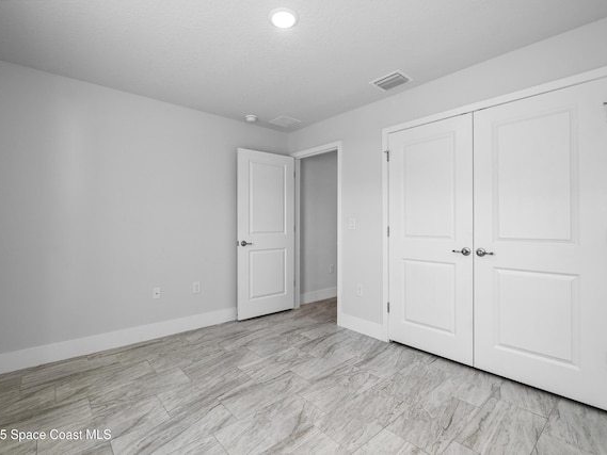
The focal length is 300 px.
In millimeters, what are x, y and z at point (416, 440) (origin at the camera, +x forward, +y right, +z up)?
(1651, 625, -1175)

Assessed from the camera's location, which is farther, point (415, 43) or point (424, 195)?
point (424, 195)

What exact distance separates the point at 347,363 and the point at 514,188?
193 cm

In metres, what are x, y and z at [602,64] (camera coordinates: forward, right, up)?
(1.86, 1.88, 1.03)

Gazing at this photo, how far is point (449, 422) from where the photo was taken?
1799 millimetres

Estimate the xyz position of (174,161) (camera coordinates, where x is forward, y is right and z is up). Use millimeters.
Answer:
(3346, -1413, 727)

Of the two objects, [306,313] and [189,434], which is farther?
[306,313]

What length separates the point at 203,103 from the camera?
3.31 metres

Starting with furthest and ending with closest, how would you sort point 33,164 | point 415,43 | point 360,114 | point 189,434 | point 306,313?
point 306,313 → point 360,114 → point 33,164 → point 415,43 → point 189,434

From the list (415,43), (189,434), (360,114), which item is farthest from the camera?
(360,114)

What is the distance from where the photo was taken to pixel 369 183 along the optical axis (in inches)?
127

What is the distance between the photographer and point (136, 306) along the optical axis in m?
3.11

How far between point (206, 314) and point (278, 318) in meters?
0.89

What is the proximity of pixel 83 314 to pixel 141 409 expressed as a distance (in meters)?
1.35

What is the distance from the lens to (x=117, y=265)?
118 inches

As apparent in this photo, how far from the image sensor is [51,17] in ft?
6.35

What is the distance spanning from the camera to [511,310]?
88.3 inches

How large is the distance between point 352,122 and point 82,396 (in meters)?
3.41

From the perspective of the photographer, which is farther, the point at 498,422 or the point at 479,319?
the point at 479,319

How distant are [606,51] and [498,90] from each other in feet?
1.95

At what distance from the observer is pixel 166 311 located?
10.8 feet

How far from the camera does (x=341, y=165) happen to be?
3503mm

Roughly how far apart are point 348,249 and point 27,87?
3.28 meters
